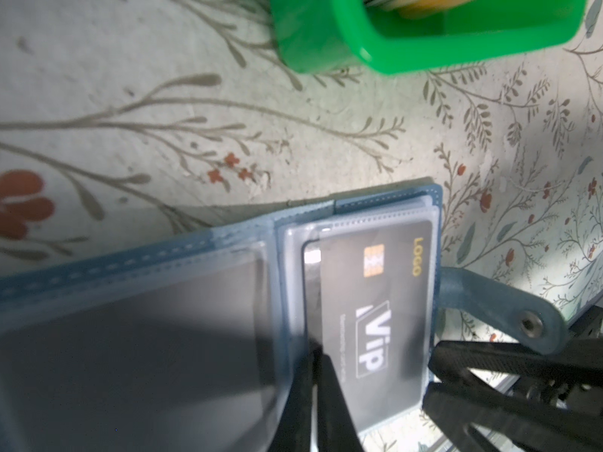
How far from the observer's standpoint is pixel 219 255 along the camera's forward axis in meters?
0.073

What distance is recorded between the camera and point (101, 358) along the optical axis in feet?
0.213

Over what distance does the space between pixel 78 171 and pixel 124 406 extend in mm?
57

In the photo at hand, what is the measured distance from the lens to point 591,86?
7.03 inches

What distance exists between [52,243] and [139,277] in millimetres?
19

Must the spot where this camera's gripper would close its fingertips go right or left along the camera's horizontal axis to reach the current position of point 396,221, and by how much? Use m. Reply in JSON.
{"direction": "right", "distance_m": 0.032}

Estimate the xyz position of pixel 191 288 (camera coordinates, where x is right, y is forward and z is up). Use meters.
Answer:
(-0.030, 0.071, -0.016)

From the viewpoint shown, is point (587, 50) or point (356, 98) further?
point (587, 50)

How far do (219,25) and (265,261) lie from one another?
61 millimetres

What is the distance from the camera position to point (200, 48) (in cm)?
6.6

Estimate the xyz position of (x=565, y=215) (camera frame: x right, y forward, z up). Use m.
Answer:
(0.223, 0.202, 0.008)

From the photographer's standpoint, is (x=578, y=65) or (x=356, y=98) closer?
(x=356, y=98)

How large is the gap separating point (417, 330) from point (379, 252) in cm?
4.3

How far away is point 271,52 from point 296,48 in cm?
1.3

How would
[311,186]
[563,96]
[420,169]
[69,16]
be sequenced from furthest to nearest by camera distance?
[563,96], [420,169], [311,186], [69,16]

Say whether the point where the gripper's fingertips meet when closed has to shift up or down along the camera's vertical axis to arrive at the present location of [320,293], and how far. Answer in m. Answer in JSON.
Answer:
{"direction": "up", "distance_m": 0.029}

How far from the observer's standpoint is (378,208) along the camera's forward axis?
0.095 metres

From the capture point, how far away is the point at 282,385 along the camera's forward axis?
9.0 cm

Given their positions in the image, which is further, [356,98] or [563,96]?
[563,96]

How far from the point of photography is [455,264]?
138 mm

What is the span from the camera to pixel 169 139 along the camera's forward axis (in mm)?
67

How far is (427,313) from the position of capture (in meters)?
0.110

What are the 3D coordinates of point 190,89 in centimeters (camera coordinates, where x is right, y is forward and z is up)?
(-2.8, 6.7, 3.3)

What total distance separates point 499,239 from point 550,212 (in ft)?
0.241

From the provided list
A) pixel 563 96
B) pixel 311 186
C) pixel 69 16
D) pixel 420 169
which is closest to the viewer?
pixel 69 16

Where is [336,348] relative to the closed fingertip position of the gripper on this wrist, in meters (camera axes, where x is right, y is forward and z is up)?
(0.010, 0.002, 0.007)

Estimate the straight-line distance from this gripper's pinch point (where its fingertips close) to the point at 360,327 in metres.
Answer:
0.024
